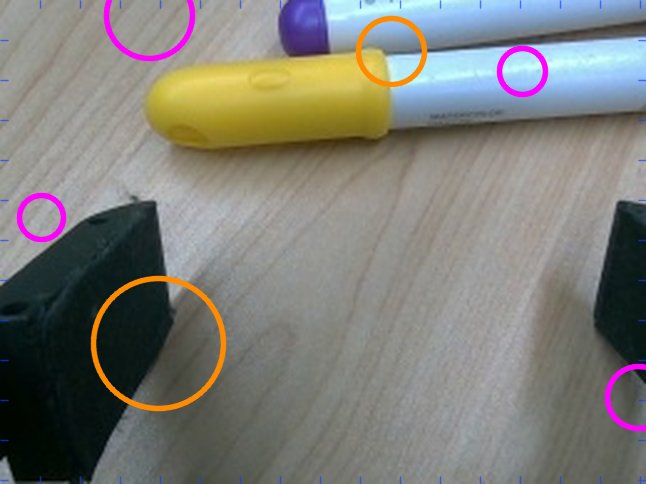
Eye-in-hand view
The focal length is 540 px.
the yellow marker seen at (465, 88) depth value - 0.104 m
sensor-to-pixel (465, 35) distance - 0.114 m
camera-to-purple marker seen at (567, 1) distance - 0.113 m
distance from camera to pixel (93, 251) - 0.068 m
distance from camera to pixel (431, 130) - 0.116 m
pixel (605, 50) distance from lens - 0.106 m
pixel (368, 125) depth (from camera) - 0.105 m
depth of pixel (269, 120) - 0.103 m
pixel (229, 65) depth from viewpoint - 0.104 m
